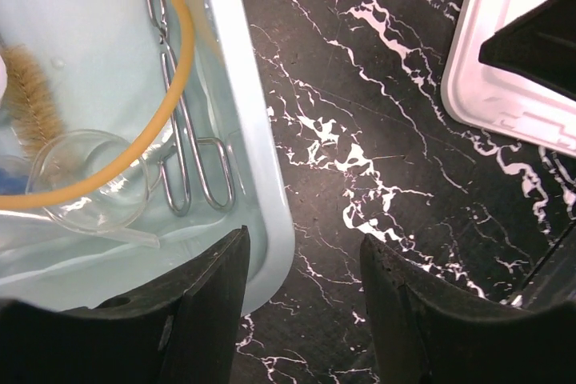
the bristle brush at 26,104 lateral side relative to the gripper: Left
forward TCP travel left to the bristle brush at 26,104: 10.8 centimetres
